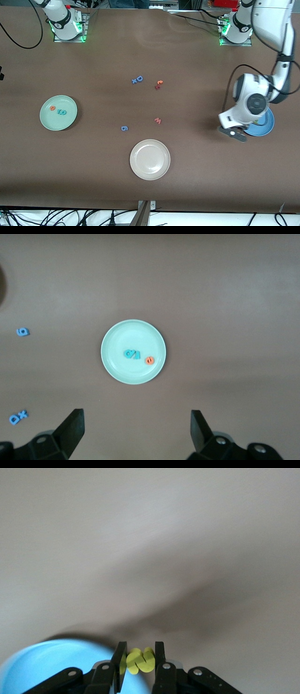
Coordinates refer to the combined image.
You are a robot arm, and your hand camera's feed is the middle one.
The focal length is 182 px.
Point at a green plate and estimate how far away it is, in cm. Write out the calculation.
Pixel: (117, 364)
Endpoints: (101, 352), (166, 352)
Size in the image = 166 - 101 = 65 px
Physical size ~ 20.0 cm
Distance = focal length * physical size / size in the image = 182 * 20.0 / 65 = 56.0 cm
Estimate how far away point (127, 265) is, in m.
0.543
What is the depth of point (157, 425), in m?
0.611
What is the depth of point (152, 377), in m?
0.567
